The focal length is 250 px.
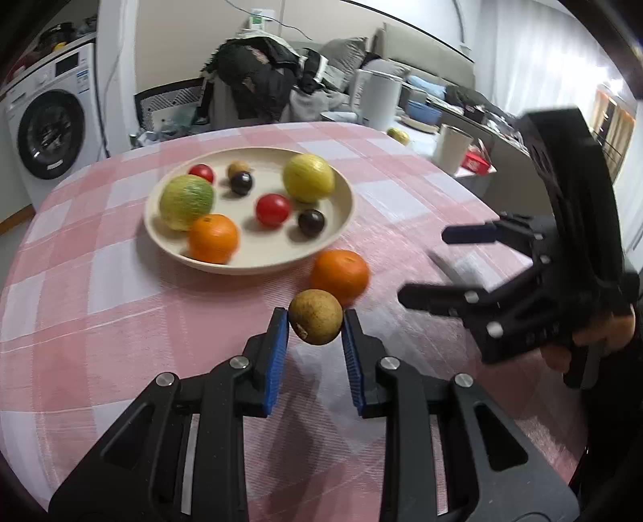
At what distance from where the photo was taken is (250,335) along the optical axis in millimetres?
147

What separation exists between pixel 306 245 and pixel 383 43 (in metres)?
2.19

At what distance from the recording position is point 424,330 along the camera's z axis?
0.16 m

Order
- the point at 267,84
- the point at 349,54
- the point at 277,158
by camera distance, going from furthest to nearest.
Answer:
1. the point at 349,54
2. the point at 267,84
3. the point at 277,158

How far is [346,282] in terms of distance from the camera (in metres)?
0.15

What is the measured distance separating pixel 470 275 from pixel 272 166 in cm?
25.4

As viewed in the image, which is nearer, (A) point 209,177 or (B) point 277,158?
(A) point 209,177

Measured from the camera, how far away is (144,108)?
1139mm

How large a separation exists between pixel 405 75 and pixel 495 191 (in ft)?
3.16

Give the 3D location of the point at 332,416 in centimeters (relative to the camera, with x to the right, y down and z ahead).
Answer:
(1.0, 9.2, 11.6)

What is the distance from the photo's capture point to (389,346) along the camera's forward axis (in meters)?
0.15

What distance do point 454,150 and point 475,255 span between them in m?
0.48

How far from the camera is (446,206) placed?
11.70 inches

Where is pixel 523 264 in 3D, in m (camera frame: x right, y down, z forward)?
(0.273, 0.017, 0.237)

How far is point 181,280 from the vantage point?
167 millimetres

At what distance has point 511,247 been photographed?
157mm

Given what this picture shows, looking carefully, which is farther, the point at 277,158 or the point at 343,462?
the point at 277,158

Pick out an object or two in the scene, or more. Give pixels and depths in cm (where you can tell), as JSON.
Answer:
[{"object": "cup", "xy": [452, 149], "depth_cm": 56.0}, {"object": "loose orange", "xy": [340, 271], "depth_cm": 15.5}, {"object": "small brown-yellow fruit", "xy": [316, 316], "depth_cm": 10.9}, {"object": "yellow citrus", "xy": [308, 178], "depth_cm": 21.6}, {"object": "cream plate", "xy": [160, 237]}]
